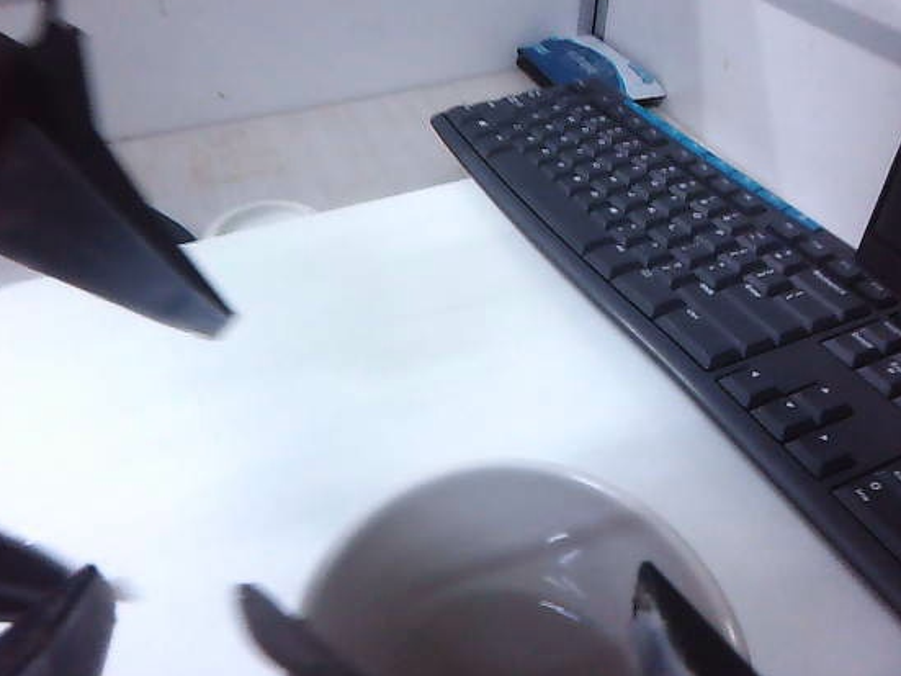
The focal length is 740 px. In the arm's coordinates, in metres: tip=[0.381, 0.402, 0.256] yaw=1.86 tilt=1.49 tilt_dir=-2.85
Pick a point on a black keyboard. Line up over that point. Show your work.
Black keyboard: pixel (728, 272)
Where the gripper would land: below the image
Gap right in the image ~ 0.150 m
Gap up in the image ~ 0.255 m
Image right, in the arm's axes = (cos(yaw), sin(yaw)) = (cos(1.86), sin(1.86)) = (-0.285, 0.958)
Image up, in the arm's axes = (-sin(yaw), cos(yaw)) = (-0.958, -0.285)
Move = gap right * image right + gap up * image up = 0.150 * (-0.285, 0.958) + 0.255 * (-0.958, -0.285) = (-0.287, 0.071) m
New position = tip + move = (0.381, 0.402) + (-0.287, 0.071) = (0.094, 0.473) m
Distance to move = sqrt((-0.287)**2 + 0.071**2) = 0.296 m
Lined up before the move (within 0.02 m)? 0.296 >= 0.02, so no
